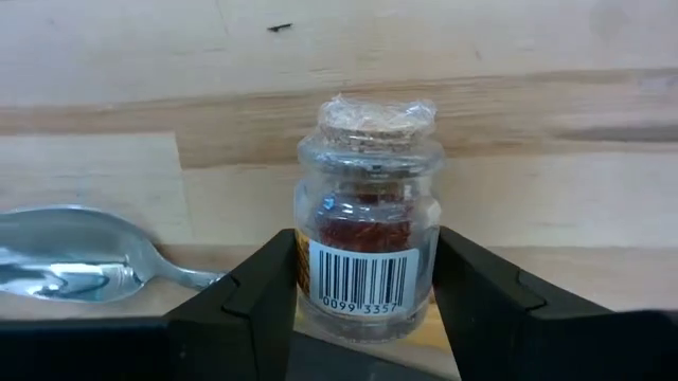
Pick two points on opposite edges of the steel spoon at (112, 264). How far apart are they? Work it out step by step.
Actual size ≈ 3.4 cm
Edges: (112, 215), (112, 301)
Size in pixels = 301 − 215 = 86 px
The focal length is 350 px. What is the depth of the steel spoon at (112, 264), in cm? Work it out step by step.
Depth = focal length × actual size ÷ size in pixels = 350 × 3.4 ÷ 86 = 13.8 cm
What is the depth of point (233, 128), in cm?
11.4
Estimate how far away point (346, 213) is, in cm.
8.0
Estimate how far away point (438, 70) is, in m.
0.103
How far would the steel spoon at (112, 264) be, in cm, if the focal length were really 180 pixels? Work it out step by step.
Depth = focal length × actual size ÷ size in pixels = 180 × 3.4 ÷ 86 = 7.1 cm
